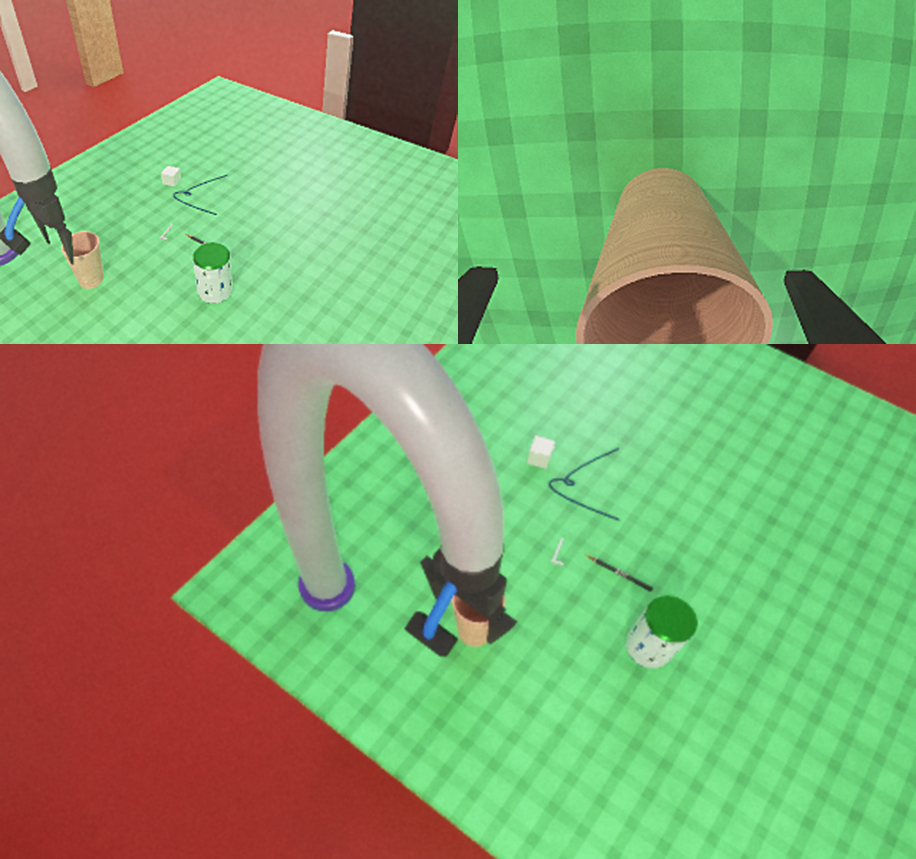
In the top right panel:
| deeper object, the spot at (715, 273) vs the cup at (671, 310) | The cup at (671, 310) |
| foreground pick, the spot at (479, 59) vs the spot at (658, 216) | The spot at (658, 216) |
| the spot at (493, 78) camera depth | 8 inches |
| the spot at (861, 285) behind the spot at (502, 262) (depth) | 2 inches |
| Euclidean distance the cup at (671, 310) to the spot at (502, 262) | 5 inches |
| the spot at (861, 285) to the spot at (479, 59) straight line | 13 inches |
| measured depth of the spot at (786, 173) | 9 inches |
